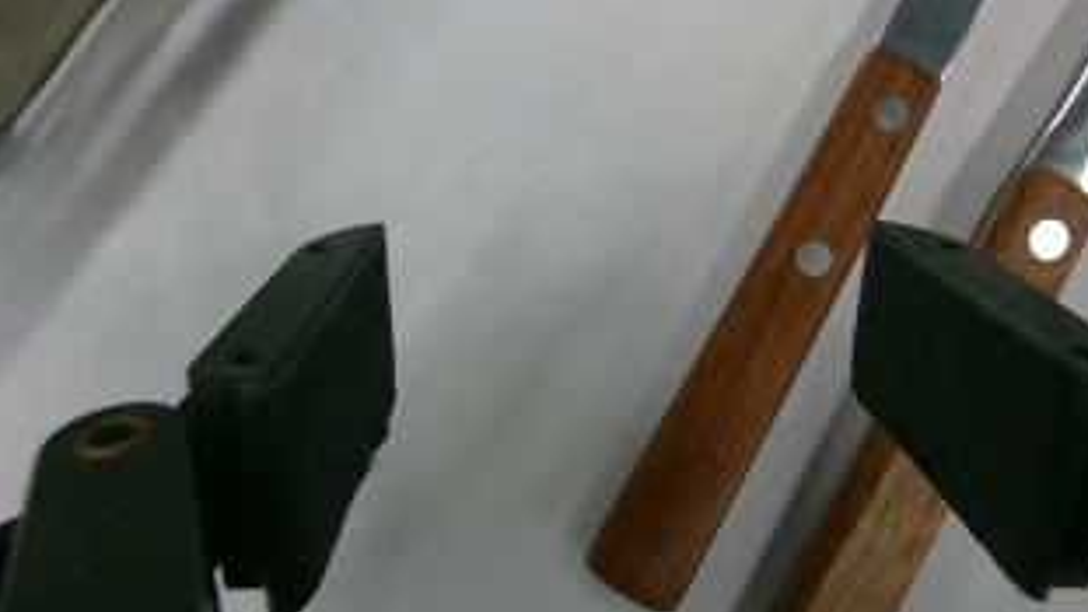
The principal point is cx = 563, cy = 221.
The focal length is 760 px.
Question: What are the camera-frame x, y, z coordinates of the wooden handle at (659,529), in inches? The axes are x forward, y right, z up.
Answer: [4.8, 0.6, -1.9]

